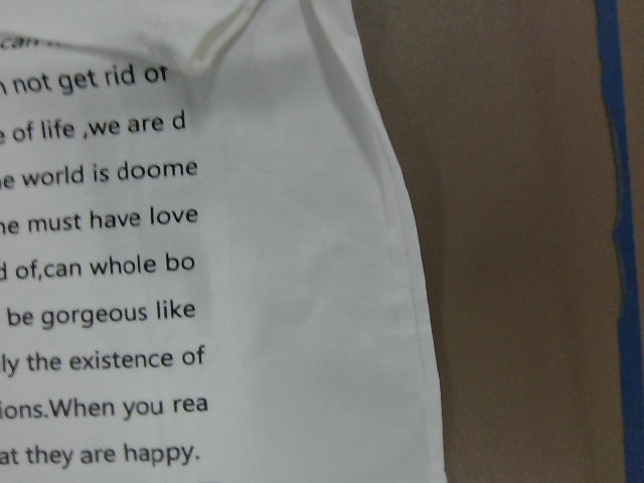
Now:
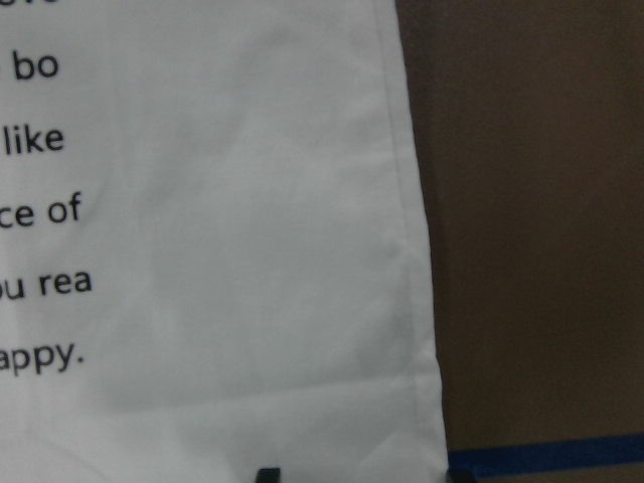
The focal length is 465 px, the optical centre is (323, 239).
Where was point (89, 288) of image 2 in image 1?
[206, 408]
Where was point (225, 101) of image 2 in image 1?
[303, 290]
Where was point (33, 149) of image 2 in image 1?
[175, 315]
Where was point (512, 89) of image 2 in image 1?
[499, 288]
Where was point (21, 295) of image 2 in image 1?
[161, 412]
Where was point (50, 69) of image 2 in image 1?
[189, 265]
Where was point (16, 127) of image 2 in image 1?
[165, 301]
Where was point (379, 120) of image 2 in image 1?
[407, 307]
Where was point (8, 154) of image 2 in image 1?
[159, 318]
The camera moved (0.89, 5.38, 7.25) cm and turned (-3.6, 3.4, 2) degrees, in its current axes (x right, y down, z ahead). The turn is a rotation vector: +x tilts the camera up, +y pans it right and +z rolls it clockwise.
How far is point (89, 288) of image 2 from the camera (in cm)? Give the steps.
Match in image 1: (206, 408)
Lens distortion: small
Without the rotation = (206, 408) rotated by (3.6, -3.4, -2) degrees = (184, 382)
Shift in x = 184 - 89 = 95 px
Pixels from centre = 184 - 323 = -139 px
Depth = (focal length * move right - pixels from centre * move ahead) / shift = (465 * 0.89 - (-139) * 7.25) / 95 = (413.85 - (-1007.75)) / 95 = 1421.6 / 95 = 15.0 cm
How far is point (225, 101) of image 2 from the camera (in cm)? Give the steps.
Match in image 1: (303, 290)
Lens distortion: small
Without the rotation = (303, 290) rotated by (3.6, -3.4, -2) degrees = (277, 262)
Shift in y = 262 - 101 = 161 px
Pixels from centre = 262 - 239 = 23 px
Depth = (focal length * move down - pixels from centre * move ahead) / shift = (465 * 5.38 - 23 * 7.25) / 161 = (2501.7 - 166.75) / 161 = 2334.95 / 161 = 14.5 cm
